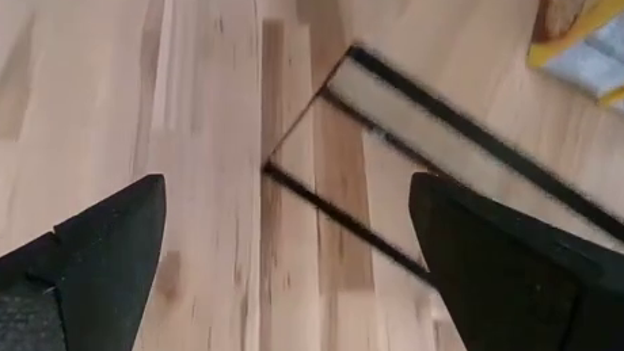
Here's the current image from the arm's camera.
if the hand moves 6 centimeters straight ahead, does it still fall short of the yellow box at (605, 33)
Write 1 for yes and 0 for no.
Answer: 1
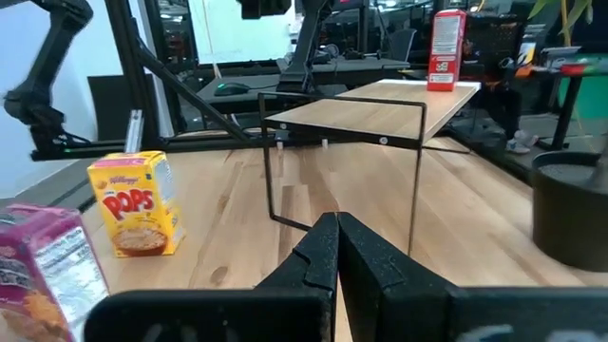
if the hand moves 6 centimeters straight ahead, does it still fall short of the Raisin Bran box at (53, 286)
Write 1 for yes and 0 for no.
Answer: 1
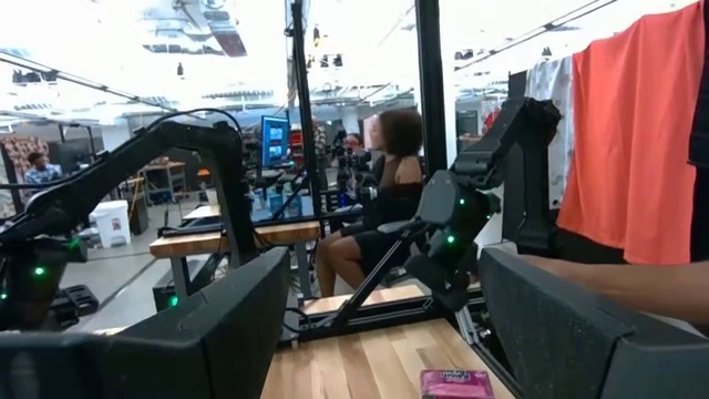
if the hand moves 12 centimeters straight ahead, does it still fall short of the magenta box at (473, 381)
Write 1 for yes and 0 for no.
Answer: 1
